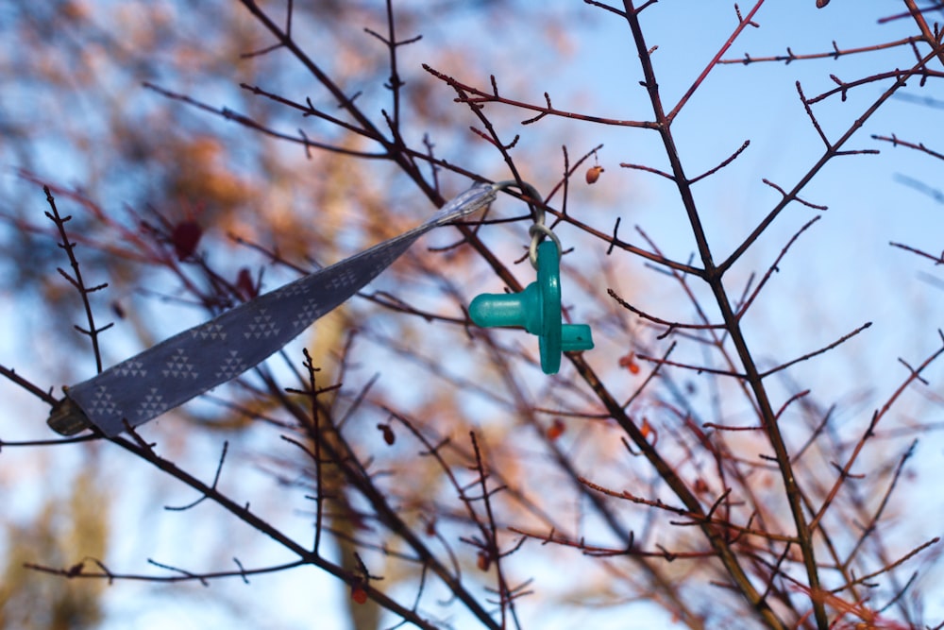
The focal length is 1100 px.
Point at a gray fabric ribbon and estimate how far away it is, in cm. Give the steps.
Position in the image: (234, 338)
Endpoints: (57, 429), (495, 195)
Apparent size = √((495 - 57)² + (429 - 195)²) = 497 px
True size ≈ 17.0 cm
Distance from the camera = focal length × true size / apparent size = 1100 × 17.0 / 497 = 37.6 cm
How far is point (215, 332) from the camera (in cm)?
37.5
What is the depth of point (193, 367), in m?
0.375
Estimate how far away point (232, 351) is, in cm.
37.8
